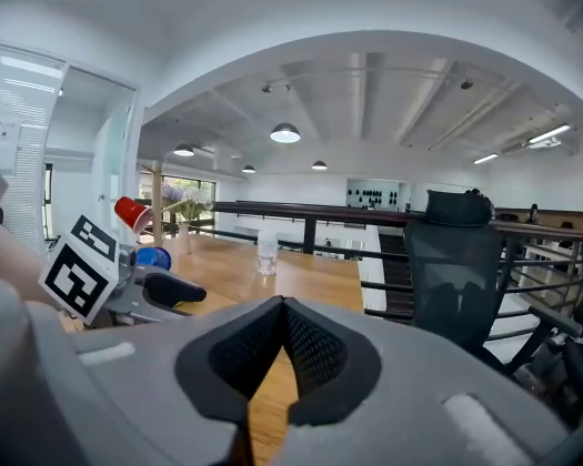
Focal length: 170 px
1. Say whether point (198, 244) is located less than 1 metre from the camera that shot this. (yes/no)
Yes.
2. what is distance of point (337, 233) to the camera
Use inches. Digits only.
237.3
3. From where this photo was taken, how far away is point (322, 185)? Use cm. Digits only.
633.6
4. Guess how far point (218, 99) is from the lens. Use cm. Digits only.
294.6
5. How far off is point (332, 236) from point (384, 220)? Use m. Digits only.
5.371
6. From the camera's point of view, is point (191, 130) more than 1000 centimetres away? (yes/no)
No.
